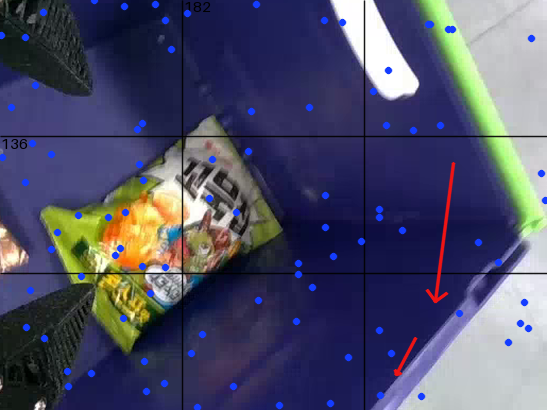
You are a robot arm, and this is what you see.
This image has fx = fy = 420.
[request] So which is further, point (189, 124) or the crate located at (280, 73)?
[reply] My answer is point (189, 124).
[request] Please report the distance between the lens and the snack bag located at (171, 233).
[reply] Estimated at 0.450 metres.
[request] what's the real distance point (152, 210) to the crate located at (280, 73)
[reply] About 0.195 metres.
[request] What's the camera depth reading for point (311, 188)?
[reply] I'd say 0.471 metres.
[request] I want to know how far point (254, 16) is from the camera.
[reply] 0.391 metres, roughly.
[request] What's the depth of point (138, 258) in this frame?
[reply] Looks like 0.437 metres.
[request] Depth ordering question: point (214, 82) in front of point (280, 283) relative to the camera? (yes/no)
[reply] no
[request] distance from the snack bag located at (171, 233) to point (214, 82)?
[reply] Roughly 0.193 metres.
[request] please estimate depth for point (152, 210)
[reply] Approximately 0.442 metres.
